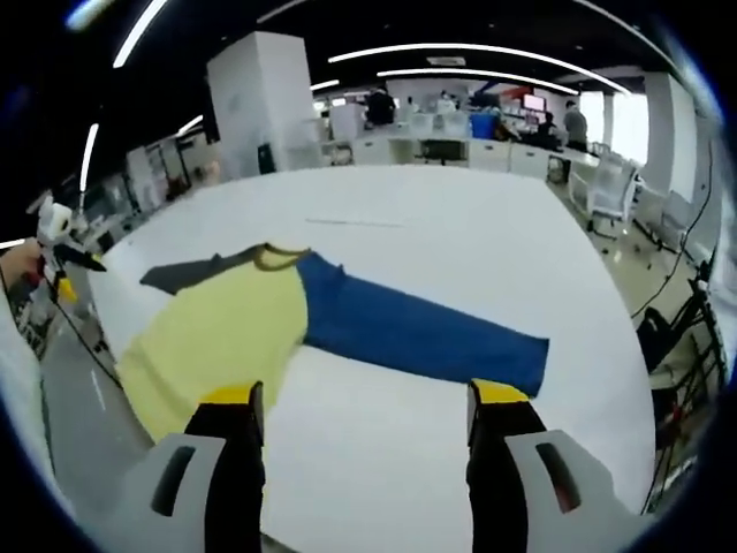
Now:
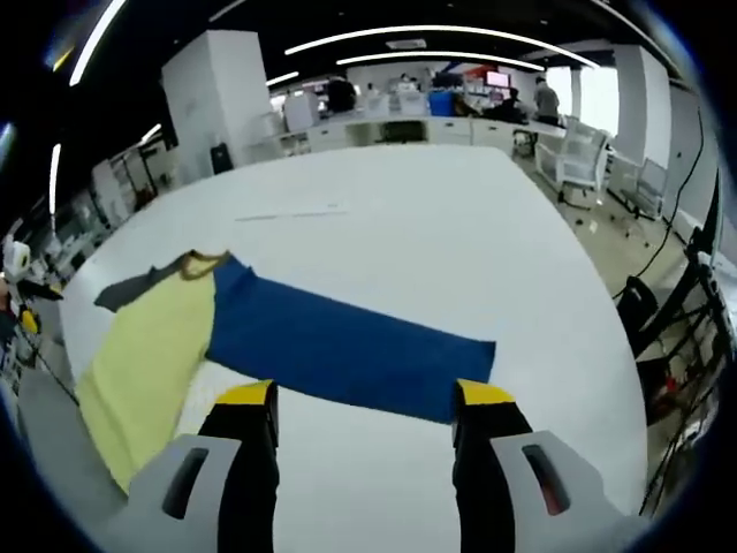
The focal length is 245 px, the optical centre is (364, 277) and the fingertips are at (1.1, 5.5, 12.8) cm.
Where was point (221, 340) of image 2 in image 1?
[322, 328]
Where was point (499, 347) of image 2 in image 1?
[550, 344]
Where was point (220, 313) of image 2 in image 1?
[314, 304]
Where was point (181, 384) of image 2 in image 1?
[275, 367]
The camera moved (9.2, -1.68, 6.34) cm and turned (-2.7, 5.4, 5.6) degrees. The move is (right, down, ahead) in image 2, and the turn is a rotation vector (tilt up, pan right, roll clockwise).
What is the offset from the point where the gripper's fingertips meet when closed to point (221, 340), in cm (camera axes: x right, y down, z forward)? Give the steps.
Match in image 1: (322, 328)
Lens distortion: too large to triangulate
Depth ≈ 25.8 cm
Right of the camera ≈ -17.5 cm
Down from the camera ≈ 7.8 cm
Offset = (right, down, depth) − fingertips = (-17.5, 7.8, 25.8) − (1.1, 5.5, 12.8) = (-18.6, 2.3, 13.0) cm
If I closed now, would that point be between the fingertips? no
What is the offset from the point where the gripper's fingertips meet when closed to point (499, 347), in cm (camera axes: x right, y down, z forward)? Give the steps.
Match in image 1: (550, 344)
Lens distortion: too large to triangulate
Depth ≈ 20.8 cm
Right of the camera ≈ 13.4 cm
Down from the camera ≈ 6.9 cm
Offset = (right, down, depth) − fingertips = (13.4, 6.9, 20.8) − (1.1, 5.5, 12.8) = (12.3, 1.4, 8.0) cm
If I closed now, would that point be between the fingertips? no
